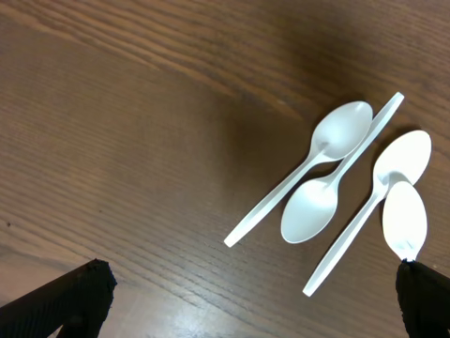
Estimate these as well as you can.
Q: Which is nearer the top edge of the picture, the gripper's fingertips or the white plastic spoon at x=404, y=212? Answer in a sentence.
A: The white plastic spoon at x=404, y=212 is closer to the top edge than the gripper's fingertips.
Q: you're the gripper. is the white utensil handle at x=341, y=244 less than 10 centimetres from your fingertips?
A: No
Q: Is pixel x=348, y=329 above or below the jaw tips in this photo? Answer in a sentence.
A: In the photo, pixel x=348, y=329 is below the jaw tips.
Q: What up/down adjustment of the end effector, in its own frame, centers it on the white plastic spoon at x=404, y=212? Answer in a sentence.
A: For the arm to point straight at the white plastic spoon at x=404, y=212, its up/down shift in the tool frame is 7.1 centimetres down.
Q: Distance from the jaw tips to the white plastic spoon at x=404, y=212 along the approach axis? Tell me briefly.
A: Still 14.1 centimetres.
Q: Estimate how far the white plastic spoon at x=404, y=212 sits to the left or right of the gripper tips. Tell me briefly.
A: Should be 12.8 centimetres right.
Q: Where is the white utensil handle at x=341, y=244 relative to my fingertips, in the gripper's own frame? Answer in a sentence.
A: It's 7.7 centimetres right, 9.7 centimetres down and 13.2 centimetres forward.
